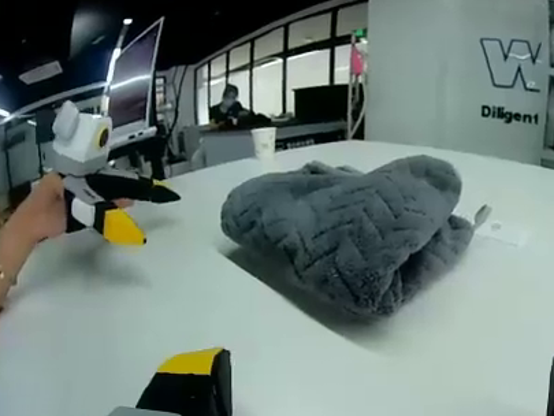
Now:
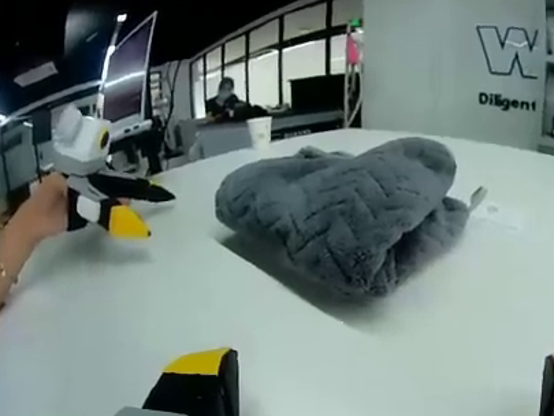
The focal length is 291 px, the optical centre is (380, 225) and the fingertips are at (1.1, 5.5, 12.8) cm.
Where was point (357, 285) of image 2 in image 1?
[365, 305]
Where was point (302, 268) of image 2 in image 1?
[311, 287]
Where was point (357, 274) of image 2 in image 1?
[365, 294]
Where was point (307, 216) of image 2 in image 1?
[315, 235]
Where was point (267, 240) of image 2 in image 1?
[274, 256]
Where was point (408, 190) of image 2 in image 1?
[415, 211]
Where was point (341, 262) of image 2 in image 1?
[349, 282]
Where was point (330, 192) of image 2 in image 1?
[338, 211]
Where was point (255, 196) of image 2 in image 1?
[262, 211]
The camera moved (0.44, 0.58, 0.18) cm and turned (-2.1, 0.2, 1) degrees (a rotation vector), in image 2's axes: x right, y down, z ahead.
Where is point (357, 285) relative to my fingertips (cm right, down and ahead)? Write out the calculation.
In image 1: (365, 305)
Lens distortion: small
Corrected for the turn = (365, 305) rotated by (2.1, -0.2, -1) degrees = (365, 294)
Parallax in y = 294 - 285 = 9 px, too small to triangulate
Depth ≈ 15.7 cm
Right of the camera = (x - centre x) * depth / focal length = (357 - 380) * 15.7 / 291 = -1.2 cm
Down from the camera = (y - centre y) * depth / focal length = (285 - 225) * 15.7 / 291 = 3.2 cm
Offset = (right, down, depth) - fingertips = (-1.2, 3.2, 15.7) - (1.1, 5.5, 12.8) = (-2.3, -2.3, 2.9) cm
Between the fingers? no
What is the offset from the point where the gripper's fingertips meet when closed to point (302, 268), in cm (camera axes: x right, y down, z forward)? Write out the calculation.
In image 1: (311, 287)
Lens distortion: small
Corrected for the turn = (311, 287) rotated by (2.1, -0.2, -1) degrees = (311, 277)
Parallax in x = 311 - 302 = 9 px, too small to triangulate
Depth ≈ 18.0 cm
Right of the camera ≈ -5.0 cm
Down from the camera ≈ 2.8 cm
Offset = (right, down, depth) - fingertips = (-5.0, 2.8, 18.0) - (1.1, 5.5, 12.8) = (-6.1, -2.7, 5.2) cm
Between the fingers? no
